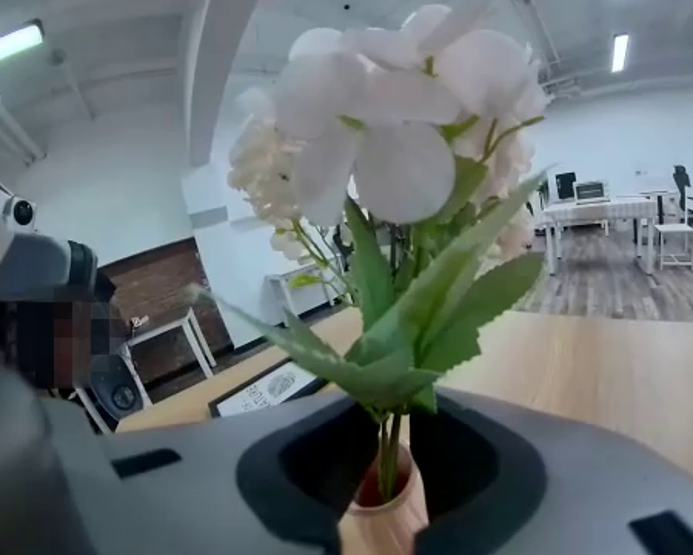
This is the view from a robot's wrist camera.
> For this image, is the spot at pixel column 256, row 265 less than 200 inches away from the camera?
yes
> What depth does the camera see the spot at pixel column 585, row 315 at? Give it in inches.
45.7 inches
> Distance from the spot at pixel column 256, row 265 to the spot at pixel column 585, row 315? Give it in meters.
3.371 meters
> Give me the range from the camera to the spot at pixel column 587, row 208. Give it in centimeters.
148.7 centimeters
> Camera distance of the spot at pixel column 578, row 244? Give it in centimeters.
249.8 centimeters
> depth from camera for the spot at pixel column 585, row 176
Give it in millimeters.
2799 millimeters
